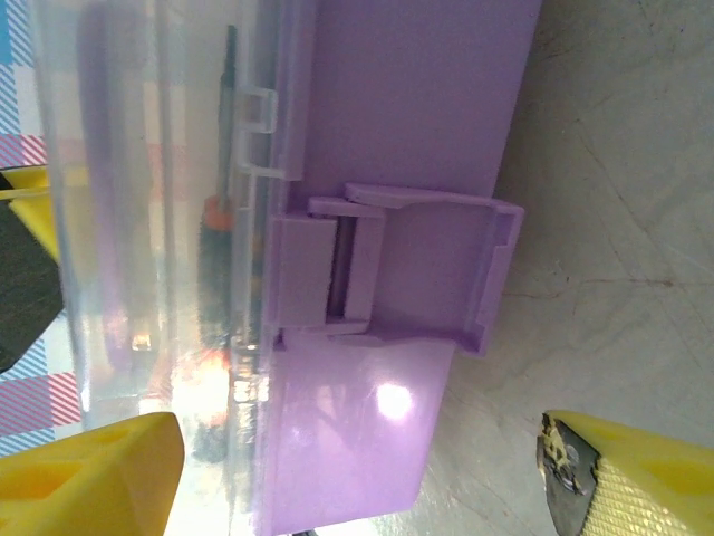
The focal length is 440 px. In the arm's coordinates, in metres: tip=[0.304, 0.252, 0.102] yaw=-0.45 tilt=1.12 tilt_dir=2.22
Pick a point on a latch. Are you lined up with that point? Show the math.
Latch: pixel (391, 268)
Where the gripper would land, going straight down: (613, 375)
Offset right in the picture: about -0.025 m
Offset up in the picture: about 0.034 m
Picture right, in the arm's axes = (cos(yaw), sin(yaw)) = (cos(-0.45), sin(-0.45)) = (0.900, -0.435)
Picture up, in the arm's axes = (-sin(yaw), cos(yaw)) = (0.435, 0.900)
Move = offset right * picture right + offset up * picture up = -0.025 * (0.900, -0.435) + 0.034 * (0.435, 0.900) = (-0.008, 0.041) m
New position = tip + move = (0.304, 0.252) + (-0.008, 0.041) = (0.296, 0.293) m
Length of the move = sqrt((-0.008)^2 + 0.041^2) = 0.042 m
Lined up (within 0.02 m)? 0.042 >= 0.02, so no
